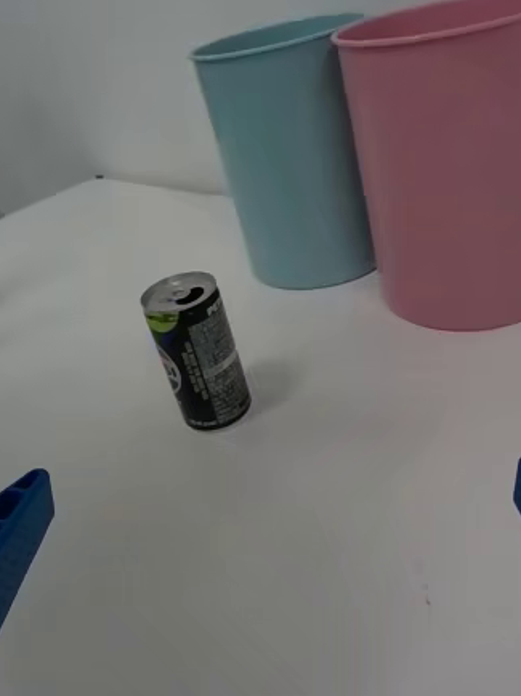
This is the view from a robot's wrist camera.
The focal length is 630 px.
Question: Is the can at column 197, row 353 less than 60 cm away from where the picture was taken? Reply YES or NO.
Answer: YES

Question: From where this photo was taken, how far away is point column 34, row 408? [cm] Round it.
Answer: About 53 cm.

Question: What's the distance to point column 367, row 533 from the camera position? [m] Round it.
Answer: Looks like 0.35 m.

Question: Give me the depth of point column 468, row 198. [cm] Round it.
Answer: That's 42 cm.

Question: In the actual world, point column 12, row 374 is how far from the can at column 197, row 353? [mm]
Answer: The distance is about 253 mm.

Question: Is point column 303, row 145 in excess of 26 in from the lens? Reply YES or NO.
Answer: NO

